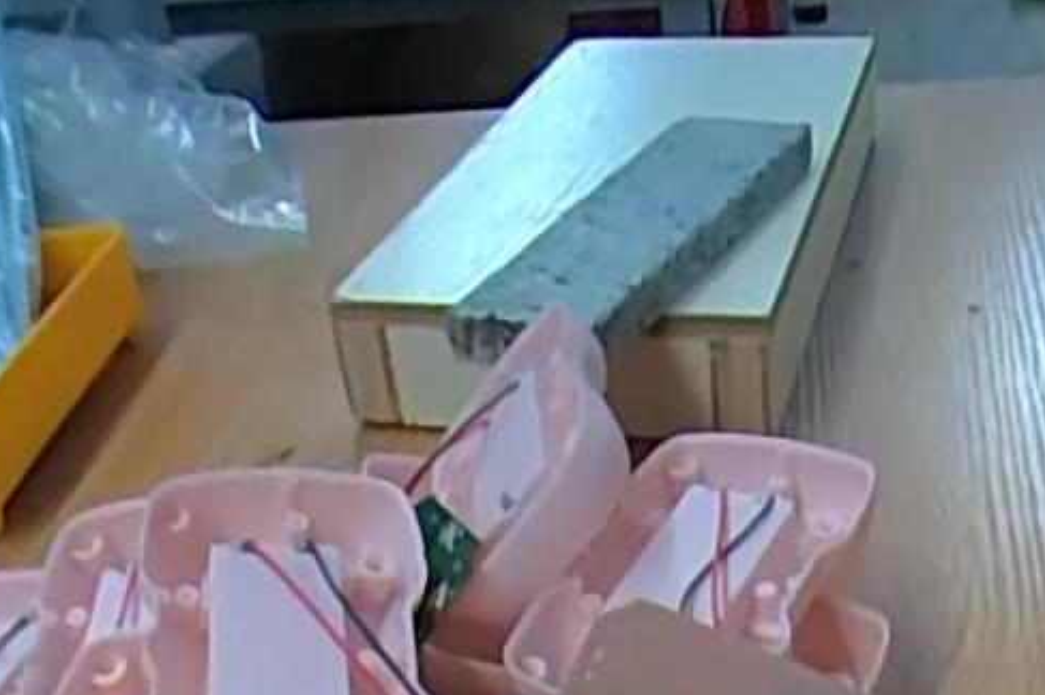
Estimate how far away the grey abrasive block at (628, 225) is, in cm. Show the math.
Edge pixels: (484, 362), (769, 122)
Actual size ≈ 10.8 cm
Size in the image = sqrt((769 - 484)^2 + (362 - 122)^2) = 373 px
Focal length ≈ 1430 px
Distance = focal length * actual size / size in the image = 1430 * 10.8 / 373 = 41.4 cm
